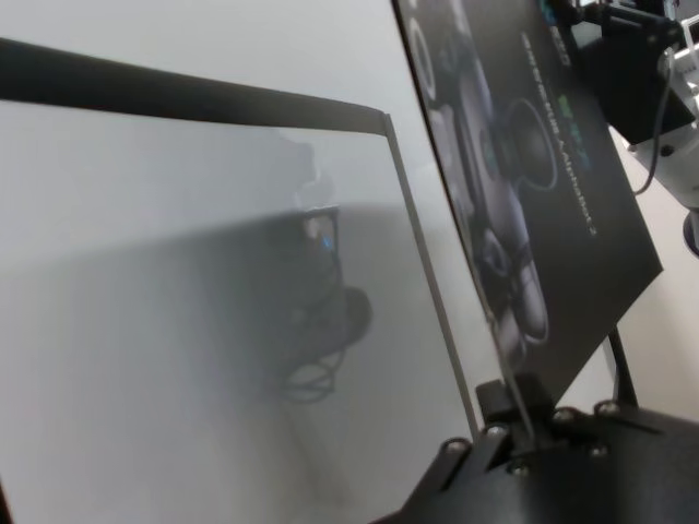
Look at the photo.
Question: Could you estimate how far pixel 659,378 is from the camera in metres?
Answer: 1.45 m.

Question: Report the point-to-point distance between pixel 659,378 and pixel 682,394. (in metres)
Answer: They're about 0.06 m apart.

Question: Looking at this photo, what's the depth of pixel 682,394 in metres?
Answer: Depth: 1.42 m.

